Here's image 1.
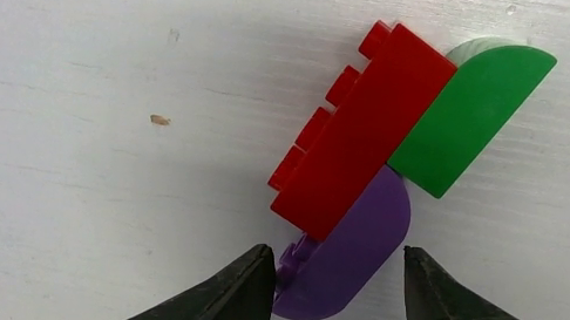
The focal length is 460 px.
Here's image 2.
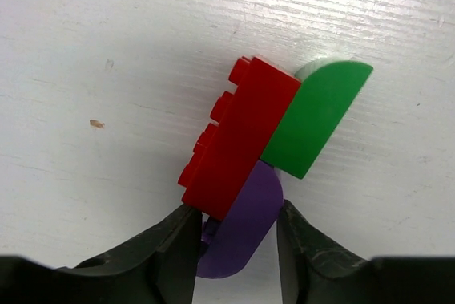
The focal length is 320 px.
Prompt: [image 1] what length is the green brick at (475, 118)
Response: 1.8 inches.

